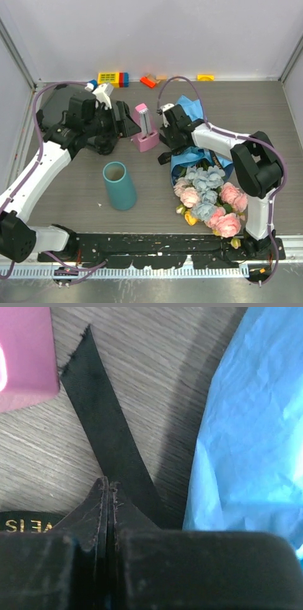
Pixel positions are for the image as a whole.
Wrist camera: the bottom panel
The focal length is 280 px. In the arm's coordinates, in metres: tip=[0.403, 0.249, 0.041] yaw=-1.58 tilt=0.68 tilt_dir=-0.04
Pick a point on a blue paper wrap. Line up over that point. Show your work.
Blue paper wrap: at (292, 427)
Going straight down, the gripper lands at: (108, 473)
Gap right in the image ≈ 0.067 m
Gap up in the image ≈ 0.037 m
Image right, in the arm's axes = (cos(yaw), sin(yaw)) = (cos(-1.58), sin(-1.58)) = (-0.009, -1.000)
Image up, in the arm's axes = (-sin(yaw), cos(yaw)) = (1.000, -0.009)
Move = gap right · image right + gap up · image up = 0.067 · (-0.009, -1.000) + 0.037 · (1.000, -0.009) = (0.036, -0.067) m
Goal = tip + move = (0.403, 0.249) + (0.036, -0.067) = (0.439, 0.182) m
Distance to move = √(0.036² + (-0.067)²) = 0.076 m
Lined up before moving (within 0.02 m)? 0.076 ≥ 0.02, so no
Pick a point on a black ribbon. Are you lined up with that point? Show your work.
Black ribbon: at (107, 408)
Going straight down, the gripper lands at: (108, 473)
Gap right in the image ≈ 0.000 m
Gap up in the image ≈ 0.040 m
Image right, in the arm's axes = (cos(yaw), sin(yaw)) = (cos(-1.58), sin(-1.58)) = (-0.009, -1.000)
Image up, in the arm's axes = (-sin(yaw), cos(yaw)) = (1.000, -0.009)
Move = gap right · image right + gap up · image up = 0.000 · (-0.009, -1.000) + 0.040 · (1.000, -0.009) = (0.040, 0.000) m
Goal = tip + move = (0.403, 0.249) + (0.040, 0.000) = (0.443, 0.249) m
Distance to move = √(0.040² + 0.000²) = 0.040 m
Lined up (within 0.02 m)? 0.040 ≥ 0.02, so no
